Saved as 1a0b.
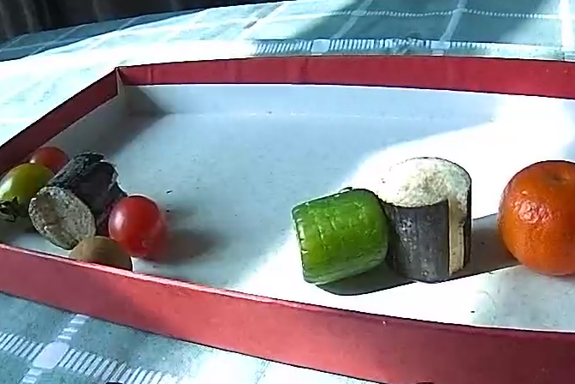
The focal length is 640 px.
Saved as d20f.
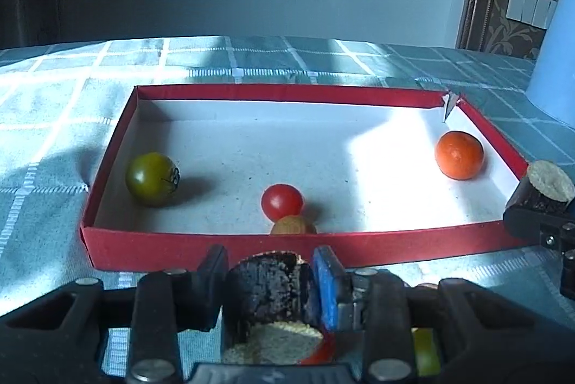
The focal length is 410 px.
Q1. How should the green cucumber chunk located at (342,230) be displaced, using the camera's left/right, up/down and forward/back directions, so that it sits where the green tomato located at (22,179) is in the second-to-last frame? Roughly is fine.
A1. 15 centimeters left; 3 centimeters up; 8 centimeters forward

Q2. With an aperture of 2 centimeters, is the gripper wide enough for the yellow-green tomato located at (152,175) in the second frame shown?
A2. no

